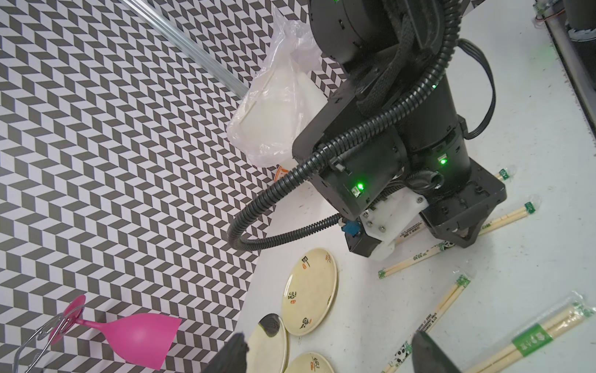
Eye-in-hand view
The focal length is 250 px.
Input: From the camera, how far is pixel x=554, y=280 (mm)?
Output: 196 mm
Input: What's the depth to pixel x=491, y=355 (mm)?
Output: 205 mm
Input: Looking at this photo, what's the depth of pixel x=62, y=167 (mm)?
Output: 539 mm
Input: which is nearer, pixel x=542, y=143 or pixel x=260, y=359
Output: pixel x=542, y=143
Input: What's the depth to pixel x=549, y=199 (mm)?
Output: 226 mm
Input: 300 mm: is pixel x=71, y=339 farther than that from the camera? Return a boolean.
Output: true
